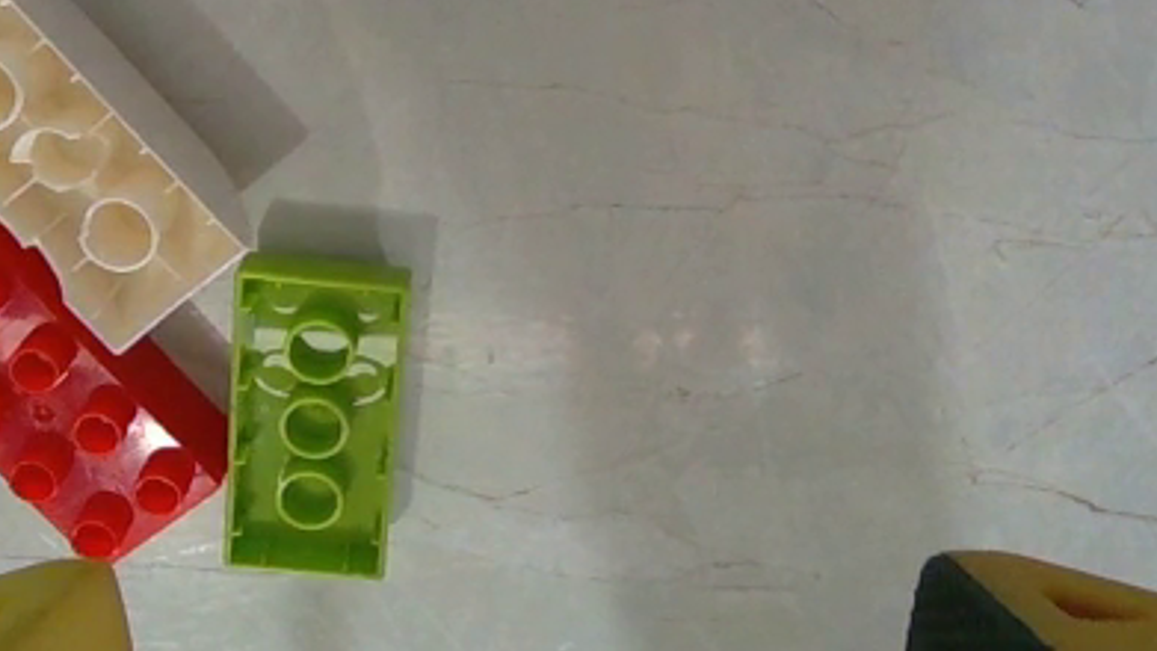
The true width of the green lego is 3.2 cm.
